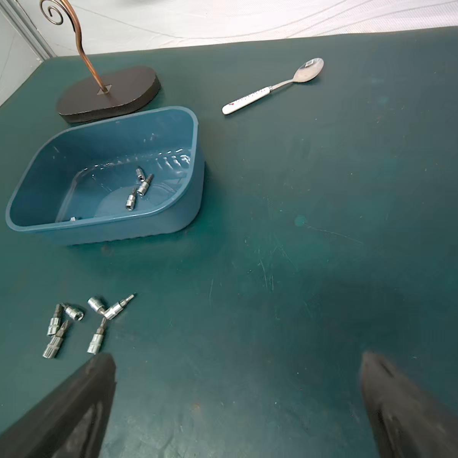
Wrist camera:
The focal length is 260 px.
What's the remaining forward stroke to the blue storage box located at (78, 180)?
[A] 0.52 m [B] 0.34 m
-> B
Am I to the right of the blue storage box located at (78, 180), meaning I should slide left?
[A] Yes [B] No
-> A
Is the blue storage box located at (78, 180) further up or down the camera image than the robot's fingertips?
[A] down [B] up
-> B
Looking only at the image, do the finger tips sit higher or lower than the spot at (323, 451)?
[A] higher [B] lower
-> A
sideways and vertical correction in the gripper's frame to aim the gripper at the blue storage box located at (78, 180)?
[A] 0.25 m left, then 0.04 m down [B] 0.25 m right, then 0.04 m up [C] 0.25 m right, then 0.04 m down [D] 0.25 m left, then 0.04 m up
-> A
